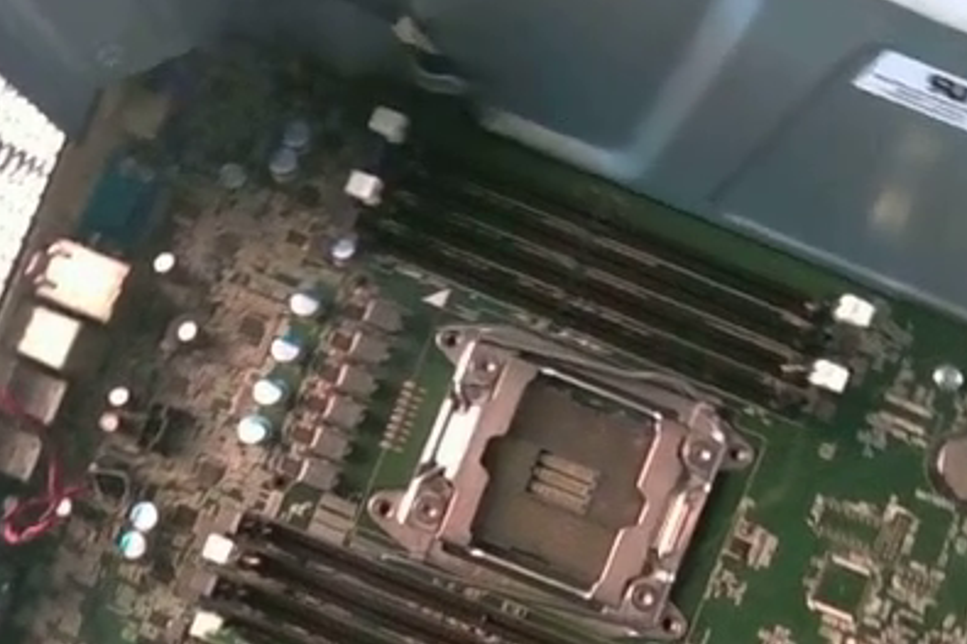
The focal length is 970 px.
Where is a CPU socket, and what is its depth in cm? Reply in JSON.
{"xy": [569, 471], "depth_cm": 29.6}
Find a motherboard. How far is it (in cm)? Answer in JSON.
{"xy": [503, 483], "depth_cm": 29.4}
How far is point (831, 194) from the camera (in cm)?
25.2
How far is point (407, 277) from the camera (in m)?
0.299
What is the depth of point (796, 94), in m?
0.211
